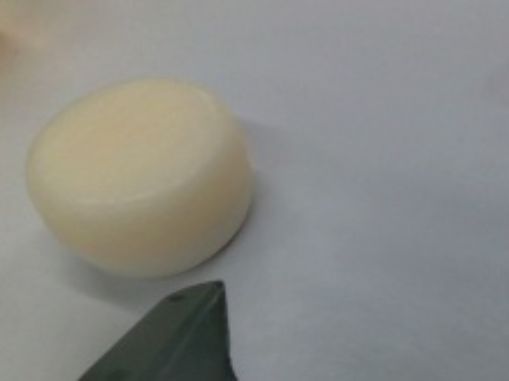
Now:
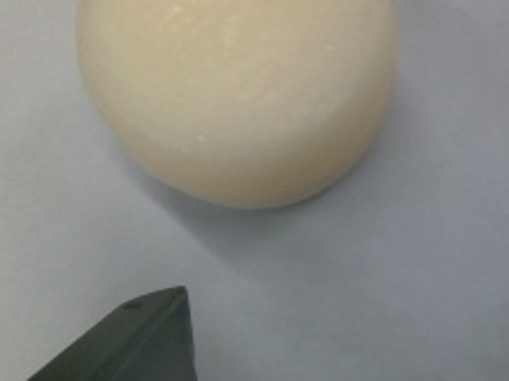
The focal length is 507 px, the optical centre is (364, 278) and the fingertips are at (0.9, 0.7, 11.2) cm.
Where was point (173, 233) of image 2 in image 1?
[112, 315]
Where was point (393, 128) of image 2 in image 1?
[262, 204]
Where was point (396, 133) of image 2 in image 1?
[265, 207]
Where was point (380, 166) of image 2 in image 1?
[258, 229]
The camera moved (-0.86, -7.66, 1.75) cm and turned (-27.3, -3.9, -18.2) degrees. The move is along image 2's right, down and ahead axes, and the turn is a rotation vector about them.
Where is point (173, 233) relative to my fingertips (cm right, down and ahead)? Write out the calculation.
Match in image 1: (112, 315)
Lens distortion: small
Without the rotation = (112, 315) rotated by (27.3, 3.9, 18.2) degrees = (168, -18)
Disparity in y = -18 - 233 = -251 px
Pixels from centre = -18 - 278 = -296 px
Depth = (focal length * move down - pixels from centre * move ahead) / disparity = (507 * (-7.66) - (-296) * 1.75) / (-251) = (-3883.62 - (-518)) / (-251) = -3365.62 / (-251) = 13.4 cm
Right of the camera = (x - centre x) * depth / focal length = (173 - 364) * 13.4 / 507 = -5.0 cm
Down from the camera = (y - centre y) * depth / focal length = (233 - 278) * 13.4 / 507 = -1.2 cm
Offset = (right, down, depth) - fingertips = (-5.0, -1.2, 13.4) - (0.9, 0.7, 11.2) = (-5.9, -1.9, 2.2) cm
Would closing now pinch that exact spot? no
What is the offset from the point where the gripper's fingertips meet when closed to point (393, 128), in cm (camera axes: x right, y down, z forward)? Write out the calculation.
Match in image 1: (262, 204)
Lens distortion: small
Without the rotation = (262, 204) rotated by (27.3, 3.9, 18.2) degrees = (357, -110)
Disparity in y = -110 - 128 = -238 px
Pixels from centre = -110 - 278 = -388 px
Depth = (focal length * move down - pixels from centre * move ahead) / disparity = (507 * (-7.66) - (-388) * 1.75) / (-238) = (-3883.62 - (-679)) / (-238) = -3204.62 / (-238) = 13.5 cm
Right of the camera = (x - centre x) * depth / focal length = (393 - 364) * 13.5 / 507 = 0.8 cm
Down from the camera = (y - centre y) * depth / focal length = (128 - 278) * 13.5 / 507 = -4.0 cm
Offset = (right, down, depth) - fingertips = (0.8, -4.0, 13.5) - (0.9, 0.7, 11.2) = (-0.1, -4.7, 2.3) cm
Would closing now pinch that exact spot? no
